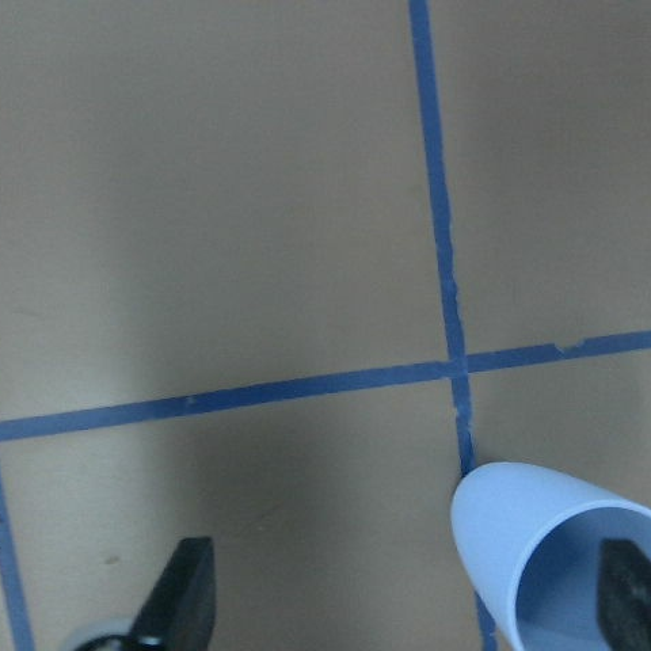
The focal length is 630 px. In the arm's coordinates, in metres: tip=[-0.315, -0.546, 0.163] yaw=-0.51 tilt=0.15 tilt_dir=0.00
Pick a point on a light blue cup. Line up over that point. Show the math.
Light blue cup: pixel (530, 525)
Where the gripper would land: (337, 426)
Offset right in the picture ~ 0.064 m
Offset up in the picture ~ -0.022 m
Picture right, in the arm's axes = (cos(yaw), sin(yaw)) = (cos(-0.51), sin(-0.51)) = (0.873, -0.488)
Picture up, in the arm's axes = (-sin(yaw), cos(yaw)) = (0.488, 0.873)
Move = offset right * picture right + offset up * picture up = 0.064 * (0.873, -0.488) + (-0.022) * (0.488, 0.873) = (0.045, -0.050) m
New position = tip + move = (-0.315, -0.546) + (0.045, -0.050) = (-0.270, -0.596) m
Distance to move = sqrt(0.045**2 + (-0.050)**2) = 0.067 m
Lined up already (within 0.02 m)? 0.067 >= 0.02, so no
